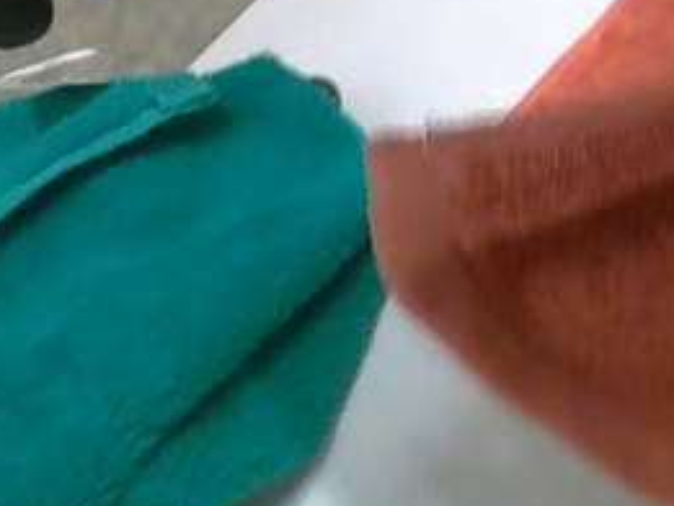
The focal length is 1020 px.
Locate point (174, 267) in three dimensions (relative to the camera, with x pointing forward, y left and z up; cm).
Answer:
(29.5, 4.7, -0.4)

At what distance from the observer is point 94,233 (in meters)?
0.310

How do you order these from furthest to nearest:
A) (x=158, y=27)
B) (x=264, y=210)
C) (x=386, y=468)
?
(x=158, y=27)
(x=264, y=210)
(x=386, y=468)

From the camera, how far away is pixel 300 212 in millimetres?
314

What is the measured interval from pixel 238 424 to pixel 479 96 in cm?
15.4

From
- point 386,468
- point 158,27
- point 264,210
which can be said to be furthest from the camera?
point 158,27

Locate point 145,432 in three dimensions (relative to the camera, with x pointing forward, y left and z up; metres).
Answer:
(0.260, 0.048, -0.045)

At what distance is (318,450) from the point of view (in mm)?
285

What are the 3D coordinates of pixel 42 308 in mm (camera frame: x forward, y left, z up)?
(292, 84, -15)

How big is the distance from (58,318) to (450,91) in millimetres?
170

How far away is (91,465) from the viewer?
0.255 meters

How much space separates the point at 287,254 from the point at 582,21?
0.136 meters

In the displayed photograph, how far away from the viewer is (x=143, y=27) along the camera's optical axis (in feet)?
2.119

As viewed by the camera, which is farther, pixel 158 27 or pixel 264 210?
pixel 158 27

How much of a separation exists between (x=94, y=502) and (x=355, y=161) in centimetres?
13.9

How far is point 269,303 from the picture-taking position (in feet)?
0.951

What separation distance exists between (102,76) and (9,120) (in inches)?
10.98

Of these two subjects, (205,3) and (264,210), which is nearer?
(264,210)

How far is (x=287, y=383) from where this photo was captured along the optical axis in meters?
0.286

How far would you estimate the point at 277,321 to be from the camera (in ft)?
0.952

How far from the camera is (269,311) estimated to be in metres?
0.289

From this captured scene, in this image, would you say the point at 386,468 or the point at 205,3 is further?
the point at 205,3
